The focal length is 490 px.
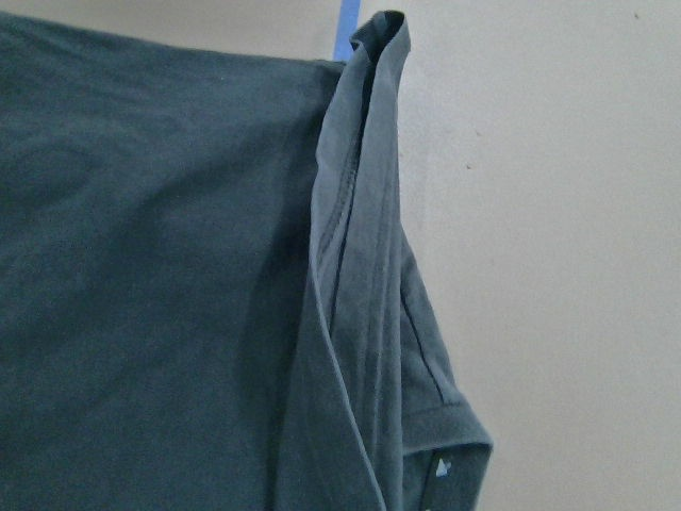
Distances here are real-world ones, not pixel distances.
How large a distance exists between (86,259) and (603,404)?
245 mm

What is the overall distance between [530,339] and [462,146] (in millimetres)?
104

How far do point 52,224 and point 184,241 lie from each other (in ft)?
0.16

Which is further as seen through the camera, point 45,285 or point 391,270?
point 391,270

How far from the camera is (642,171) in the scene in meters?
0.29

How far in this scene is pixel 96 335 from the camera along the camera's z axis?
0.612 feet

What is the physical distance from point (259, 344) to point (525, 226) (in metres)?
0.15

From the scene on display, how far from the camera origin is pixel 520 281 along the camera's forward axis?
24.8 centimetres

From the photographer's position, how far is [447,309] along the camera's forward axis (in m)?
0.23

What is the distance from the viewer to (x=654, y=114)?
0.30m

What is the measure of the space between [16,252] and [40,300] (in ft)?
0.07

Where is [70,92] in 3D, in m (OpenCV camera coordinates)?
(-0.115, -0.069, 0.209)

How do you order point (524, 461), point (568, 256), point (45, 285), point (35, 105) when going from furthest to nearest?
1. point (568, 256)
2. point (524, 461)
3. point (35, 105)
4. point (45, 285)

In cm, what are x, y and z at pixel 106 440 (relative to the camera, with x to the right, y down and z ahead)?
(-8.5, 6.8, 17.8)

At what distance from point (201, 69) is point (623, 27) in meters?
0.27

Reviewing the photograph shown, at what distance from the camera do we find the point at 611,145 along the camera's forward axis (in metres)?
0.29

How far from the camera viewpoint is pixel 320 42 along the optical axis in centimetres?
25.1

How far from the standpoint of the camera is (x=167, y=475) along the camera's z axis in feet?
0.59

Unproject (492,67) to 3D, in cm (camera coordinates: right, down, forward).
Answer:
(8.5, -10.5, 27.7)

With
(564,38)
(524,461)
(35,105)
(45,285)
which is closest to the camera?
(45,285)

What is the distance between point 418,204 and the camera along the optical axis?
24.3 centimetres

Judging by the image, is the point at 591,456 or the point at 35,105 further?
the point at 591,456
